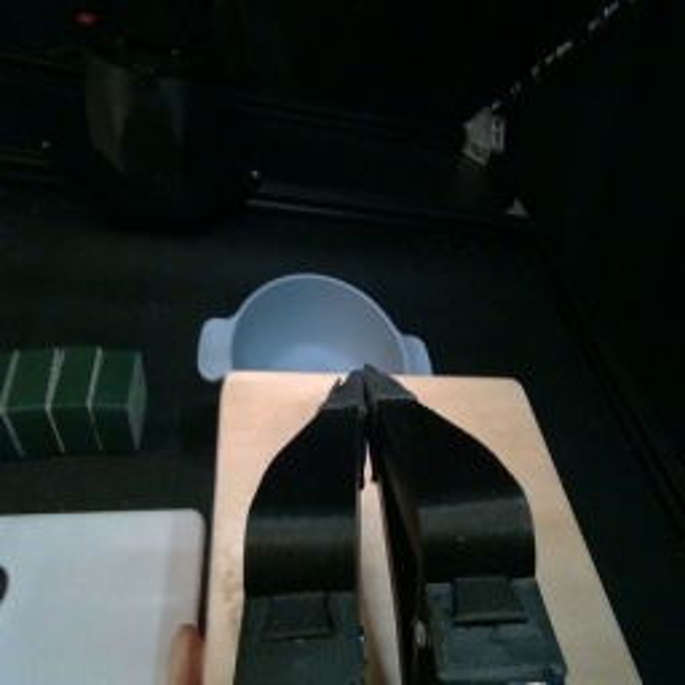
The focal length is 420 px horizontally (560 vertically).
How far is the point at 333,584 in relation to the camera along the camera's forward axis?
0.072m

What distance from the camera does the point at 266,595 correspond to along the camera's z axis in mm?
72

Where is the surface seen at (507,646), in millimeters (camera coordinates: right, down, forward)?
(26, 36, 65)

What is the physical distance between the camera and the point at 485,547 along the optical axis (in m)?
0.071

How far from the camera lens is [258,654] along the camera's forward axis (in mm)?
66

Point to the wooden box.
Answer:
(544,469)

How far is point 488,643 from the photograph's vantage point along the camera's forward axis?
0.215 feet

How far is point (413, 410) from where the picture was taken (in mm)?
106

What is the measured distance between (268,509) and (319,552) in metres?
0.011

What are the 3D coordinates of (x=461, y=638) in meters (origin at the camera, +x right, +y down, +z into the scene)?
(0.019, 0.035, 0.067)

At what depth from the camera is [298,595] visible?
7.2 cm

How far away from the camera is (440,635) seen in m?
0.067

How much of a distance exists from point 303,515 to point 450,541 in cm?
2.6
